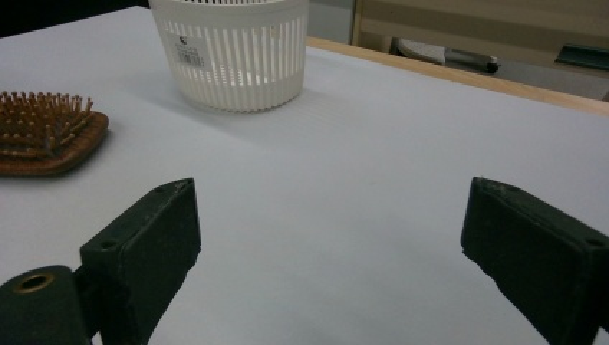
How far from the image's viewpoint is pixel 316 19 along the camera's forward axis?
1478mm

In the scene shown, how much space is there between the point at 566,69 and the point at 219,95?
138.8 centimetres

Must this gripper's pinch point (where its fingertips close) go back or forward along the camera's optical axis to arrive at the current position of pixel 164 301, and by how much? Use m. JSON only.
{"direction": "back", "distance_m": 0.039}

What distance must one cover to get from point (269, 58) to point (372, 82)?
143mm

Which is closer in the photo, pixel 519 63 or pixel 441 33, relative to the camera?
pixel 441 33

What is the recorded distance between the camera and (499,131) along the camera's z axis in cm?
29.5

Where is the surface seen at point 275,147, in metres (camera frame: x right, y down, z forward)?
(-0.025, -0.021, 0.272)

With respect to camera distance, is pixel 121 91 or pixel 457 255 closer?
pixel 457 255

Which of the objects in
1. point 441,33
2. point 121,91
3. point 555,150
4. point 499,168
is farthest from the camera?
point 441,33

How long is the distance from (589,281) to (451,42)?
1477mm

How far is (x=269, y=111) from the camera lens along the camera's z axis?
0.317 m

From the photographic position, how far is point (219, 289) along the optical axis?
17.3cm

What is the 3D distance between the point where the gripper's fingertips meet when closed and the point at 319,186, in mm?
124

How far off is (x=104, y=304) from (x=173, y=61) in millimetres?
289

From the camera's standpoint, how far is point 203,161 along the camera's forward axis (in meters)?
0.256

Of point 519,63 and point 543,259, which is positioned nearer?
point 543,259

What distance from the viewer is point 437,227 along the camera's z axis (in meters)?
0.207

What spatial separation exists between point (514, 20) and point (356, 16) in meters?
0.620

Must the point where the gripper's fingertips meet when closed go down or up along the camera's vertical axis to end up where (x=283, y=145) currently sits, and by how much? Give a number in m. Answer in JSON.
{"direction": "up", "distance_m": 0.029}

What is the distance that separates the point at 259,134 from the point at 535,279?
242mm

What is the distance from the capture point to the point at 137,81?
365 millimetres

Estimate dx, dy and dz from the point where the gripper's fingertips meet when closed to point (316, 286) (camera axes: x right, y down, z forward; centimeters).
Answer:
(-0.2, 5.8, 6.2)

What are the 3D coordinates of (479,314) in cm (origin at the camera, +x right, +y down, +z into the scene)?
(9.2, 7.5, 16.3)

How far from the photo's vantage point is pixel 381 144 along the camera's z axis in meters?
0.277

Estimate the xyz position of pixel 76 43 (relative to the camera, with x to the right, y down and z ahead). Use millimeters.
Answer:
(-335, -189, 457)

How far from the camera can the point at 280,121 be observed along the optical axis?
30.4 cm

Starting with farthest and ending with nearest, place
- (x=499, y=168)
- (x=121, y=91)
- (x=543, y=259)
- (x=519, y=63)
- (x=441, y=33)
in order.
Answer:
(x=519, y=63), (x=441, y=33), (x=121, y=91), (x=499, y=168), (x=543, y=259)
